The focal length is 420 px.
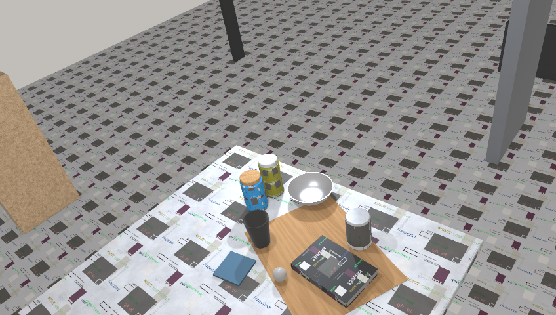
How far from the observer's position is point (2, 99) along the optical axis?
237.3 centimetres

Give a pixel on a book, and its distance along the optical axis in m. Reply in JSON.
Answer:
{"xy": [334, 270], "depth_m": 1.170}

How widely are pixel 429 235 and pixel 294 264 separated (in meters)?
0.411

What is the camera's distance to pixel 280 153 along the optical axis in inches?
115.95

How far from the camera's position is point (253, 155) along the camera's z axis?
1.708m

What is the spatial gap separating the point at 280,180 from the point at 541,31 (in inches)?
73.97

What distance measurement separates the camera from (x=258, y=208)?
55.75 inches

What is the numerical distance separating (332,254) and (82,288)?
2.542ft

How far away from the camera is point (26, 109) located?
248.4cm

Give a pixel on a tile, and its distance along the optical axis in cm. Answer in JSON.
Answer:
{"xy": [235, 268], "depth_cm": 125.5}

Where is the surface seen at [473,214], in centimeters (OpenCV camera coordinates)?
(104.1, 30.5, 223.2)

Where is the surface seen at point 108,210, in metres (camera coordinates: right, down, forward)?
(-1.109, 0.350, 2.747)

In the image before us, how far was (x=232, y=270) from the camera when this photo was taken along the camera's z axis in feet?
4.095

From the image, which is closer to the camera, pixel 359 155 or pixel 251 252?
pixel 251 252

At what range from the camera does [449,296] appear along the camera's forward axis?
1080mm

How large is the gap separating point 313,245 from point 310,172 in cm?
31.6

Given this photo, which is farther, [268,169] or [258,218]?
[268,169]

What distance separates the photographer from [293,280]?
1.193 m

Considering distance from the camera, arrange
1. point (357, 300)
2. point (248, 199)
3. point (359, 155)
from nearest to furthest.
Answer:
point (357, 300)
point (248, 199)
point (359, 155)

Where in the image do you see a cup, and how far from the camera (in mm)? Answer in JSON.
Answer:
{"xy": [258, 233], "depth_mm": 1253}

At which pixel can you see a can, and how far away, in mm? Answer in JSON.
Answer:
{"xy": [358, 228], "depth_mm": 1180}
